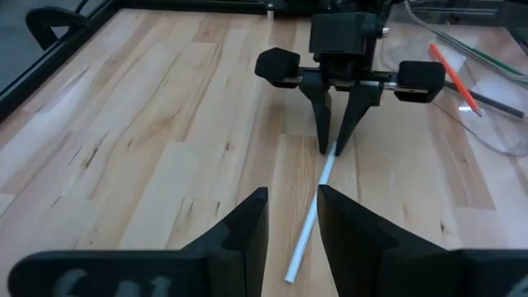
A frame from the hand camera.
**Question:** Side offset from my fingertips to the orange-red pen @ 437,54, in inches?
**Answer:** Right: 10.1 inches.

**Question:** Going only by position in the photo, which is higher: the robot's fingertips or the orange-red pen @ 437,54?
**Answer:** The orange-red pen @ 437,54.

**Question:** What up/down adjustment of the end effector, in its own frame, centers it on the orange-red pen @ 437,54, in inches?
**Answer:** Up: 2.2 inches.

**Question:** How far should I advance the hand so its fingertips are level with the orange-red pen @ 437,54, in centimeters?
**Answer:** 34.7 centimeters.

